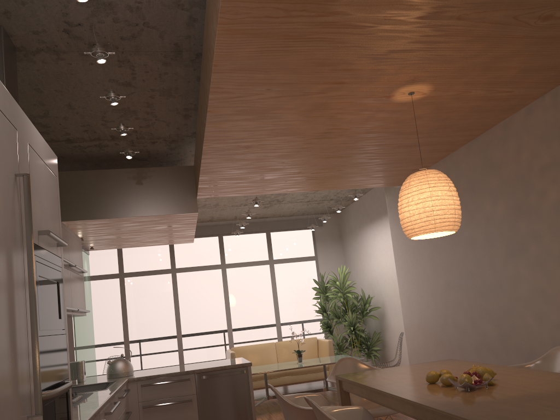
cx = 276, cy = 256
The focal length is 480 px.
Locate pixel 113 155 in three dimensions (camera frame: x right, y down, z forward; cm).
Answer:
(-191, -119, 565)

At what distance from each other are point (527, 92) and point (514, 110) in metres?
0.35

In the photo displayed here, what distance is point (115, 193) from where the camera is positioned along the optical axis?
18.1 ft

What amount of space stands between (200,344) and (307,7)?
8.17 metres

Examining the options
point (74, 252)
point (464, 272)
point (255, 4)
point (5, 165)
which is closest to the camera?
point (5, 165)

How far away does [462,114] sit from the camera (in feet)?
13.0

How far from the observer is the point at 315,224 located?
10520 mm

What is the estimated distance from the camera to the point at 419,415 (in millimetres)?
2539

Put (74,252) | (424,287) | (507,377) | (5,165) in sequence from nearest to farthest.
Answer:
1. (5,165)
2. (507,377)
3. (74,252)
4. (424,287)

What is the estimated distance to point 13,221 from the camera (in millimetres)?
1720

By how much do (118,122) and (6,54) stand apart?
5.41 ft

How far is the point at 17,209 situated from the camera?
1774mm

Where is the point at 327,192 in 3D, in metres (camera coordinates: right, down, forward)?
(0.91, -1.16, 8.65)

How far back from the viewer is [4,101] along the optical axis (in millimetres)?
1733

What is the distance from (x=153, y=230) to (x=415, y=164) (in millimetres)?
3407

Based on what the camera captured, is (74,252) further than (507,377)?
Yes

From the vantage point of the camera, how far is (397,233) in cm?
639

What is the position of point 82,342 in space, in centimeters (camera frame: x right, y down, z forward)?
(-256, 113, 639)

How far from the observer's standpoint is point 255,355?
867cm

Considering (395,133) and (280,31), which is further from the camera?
(395,133)

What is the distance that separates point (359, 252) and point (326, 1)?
7592 mm

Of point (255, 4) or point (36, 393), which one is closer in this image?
point (36, 393)

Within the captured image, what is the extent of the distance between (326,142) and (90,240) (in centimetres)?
386
